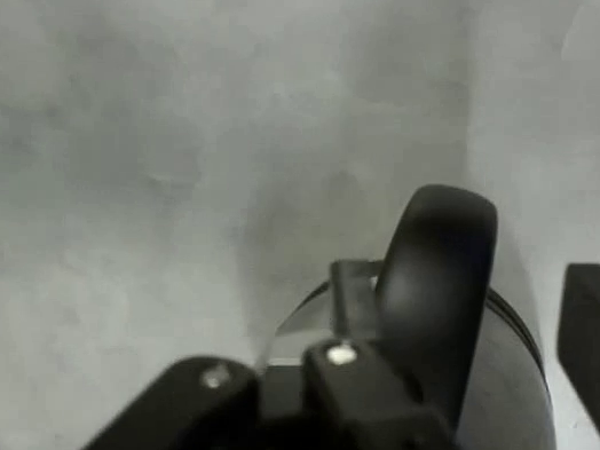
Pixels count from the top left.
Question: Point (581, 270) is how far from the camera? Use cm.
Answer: roughly 16.0 centimetres

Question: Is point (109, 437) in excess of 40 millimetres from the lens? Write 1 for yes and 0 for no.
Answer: 1

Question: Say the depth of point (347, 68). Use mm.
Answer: roughly 479 millimetres

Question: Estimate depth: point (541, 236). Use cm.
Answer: roughly 46.7 centimetres

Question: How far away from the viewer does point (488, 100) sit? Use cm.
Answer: roughly 46.3 centimetres

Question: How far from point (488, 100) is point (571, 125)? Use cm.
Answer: roughly 4.7 centimetres

